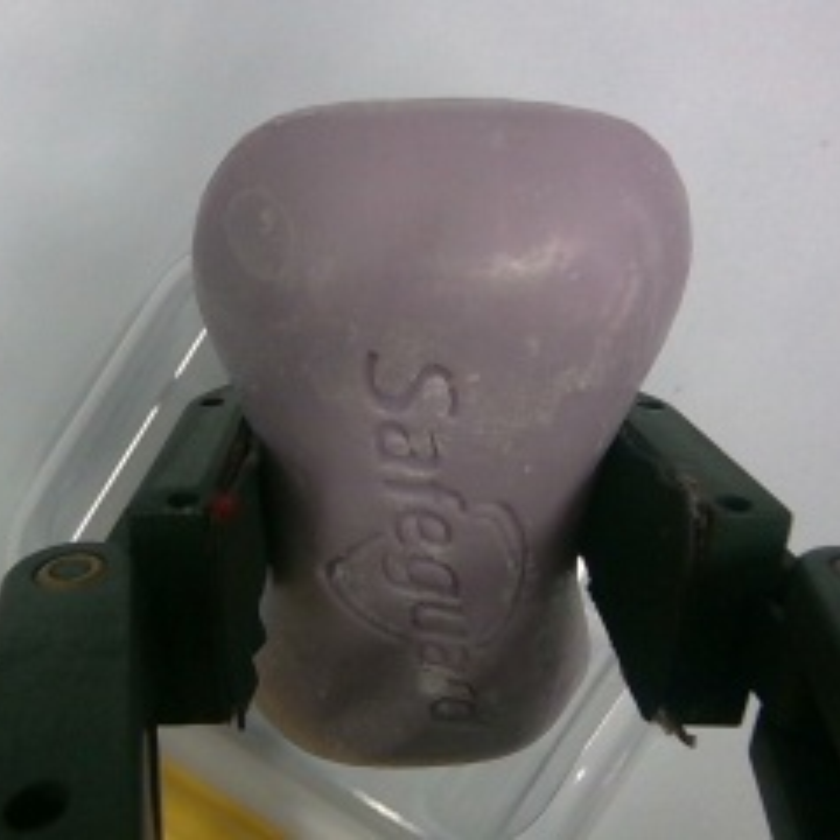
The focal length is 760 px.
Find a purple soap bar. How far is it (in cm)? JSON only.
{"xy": [435, 404], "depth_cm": 7.7}
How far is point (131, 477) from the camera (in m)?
0.171
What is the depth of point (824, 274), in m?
0.167
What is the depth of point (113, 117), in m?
0.168
